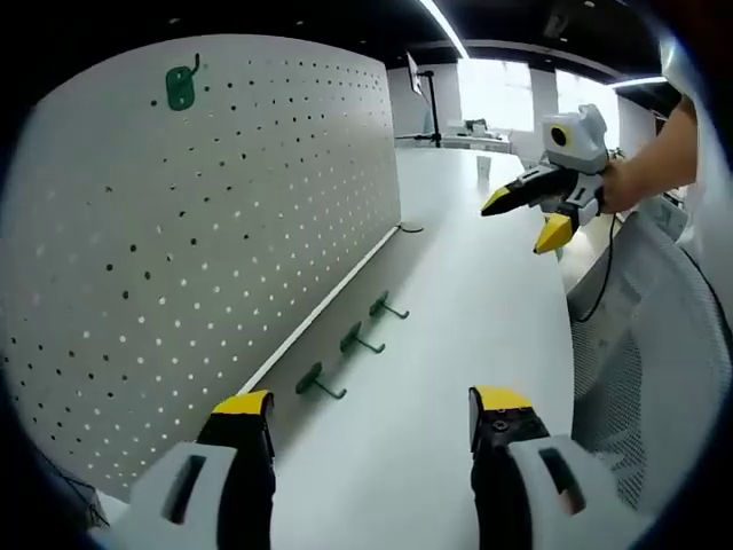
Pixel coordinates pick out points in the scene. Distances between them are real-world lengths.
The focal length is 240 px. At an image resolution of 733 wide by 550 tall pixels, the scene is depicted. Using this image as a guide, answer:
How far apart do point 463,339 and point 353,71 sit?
42.1 centimetres

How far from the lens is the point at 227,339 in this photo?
213 mm

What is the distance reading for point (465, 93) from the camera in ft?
11.967

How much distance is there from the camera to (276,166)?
22.5cm

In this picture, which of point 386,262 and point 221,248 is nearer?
point 221,248

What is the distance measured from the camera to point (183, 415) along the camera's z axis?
0.164 meters

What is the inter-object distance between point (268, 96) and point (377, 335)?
1.005 feet

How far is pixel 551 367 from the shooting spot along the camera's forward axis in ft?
0.694

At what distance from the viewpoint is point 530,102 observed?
311.1cm

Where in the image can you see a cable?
[605, 281]

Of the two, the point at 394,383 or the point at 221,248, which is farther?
the point at 394,383

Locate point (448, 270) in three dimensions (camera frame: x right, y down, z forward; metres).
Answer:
(0.130, -0.015, 0.387)

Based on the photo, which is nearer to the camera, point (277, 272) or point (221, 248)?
point (221, 248)

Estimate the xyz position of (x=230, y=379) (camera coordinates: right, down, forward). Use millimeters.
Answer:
(-154, 111, 221)

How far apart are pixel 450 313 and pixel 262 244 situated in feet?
0.811

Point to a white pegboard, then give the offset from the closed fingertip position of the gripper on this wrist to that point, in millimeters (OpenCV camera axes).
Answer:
(195, 218), offset (-145, -103, 37)

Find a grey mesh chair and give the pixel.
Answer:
[659, 344]

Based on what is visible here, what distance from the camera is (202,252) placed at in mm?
175

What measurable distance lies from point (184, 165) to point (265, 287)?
15.5 cm

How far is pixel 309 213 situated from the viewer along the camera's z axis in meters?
0.289
